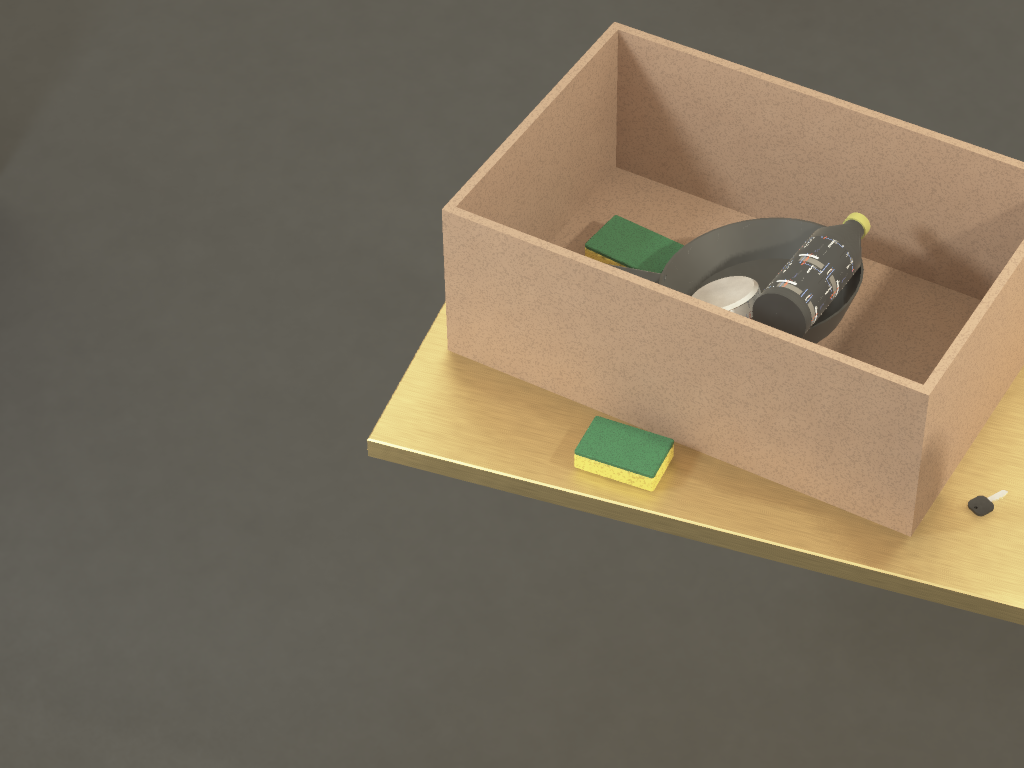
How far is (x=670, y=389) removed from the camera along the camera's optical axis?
312.4cm

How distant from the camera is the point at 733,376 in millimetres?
3055

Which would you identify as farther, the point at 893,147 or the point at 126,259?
the point at 126,259

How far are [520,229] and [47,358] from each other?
114.6 cm

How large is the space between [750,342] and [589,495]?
0.875ft

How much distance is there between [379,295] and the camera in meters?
4.298

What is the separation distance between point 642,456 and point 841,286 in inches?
11.88

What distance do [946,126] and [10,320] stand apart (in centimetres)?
155.0

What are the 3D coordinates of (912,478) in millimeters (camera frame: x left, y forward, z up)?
(-433, 3007, -102)

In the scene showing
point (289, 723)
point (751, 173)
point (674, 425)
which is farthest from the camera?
point (289, 723)

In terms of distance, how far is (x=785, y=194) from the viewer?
3.394 metres

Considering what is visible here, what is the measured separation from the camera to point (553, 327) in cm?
316.3

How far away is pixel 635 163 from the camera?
11.475ft

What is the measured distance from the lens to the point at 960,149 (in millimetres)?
3202

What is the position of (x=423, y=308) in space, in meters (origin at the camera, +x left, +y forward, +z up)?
(0.136, 4.276, 0.116)

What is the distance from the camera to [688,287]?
3.299 metres

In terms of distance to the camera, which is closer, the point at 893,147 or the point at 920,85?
the point at 893,147
